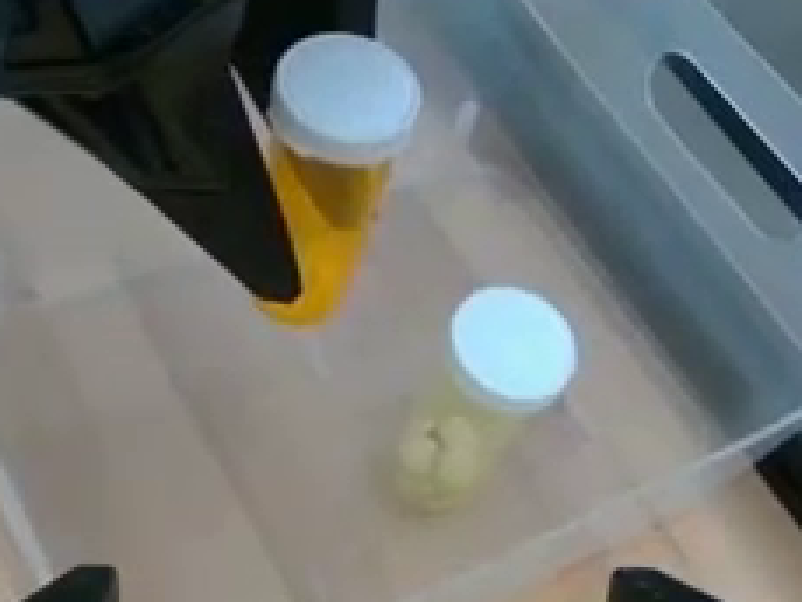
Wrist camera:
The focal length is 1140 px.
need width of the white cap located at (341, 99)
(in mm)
It's about 26 mm across.
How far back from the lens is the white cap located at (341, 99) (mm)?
Close to 205 mm.
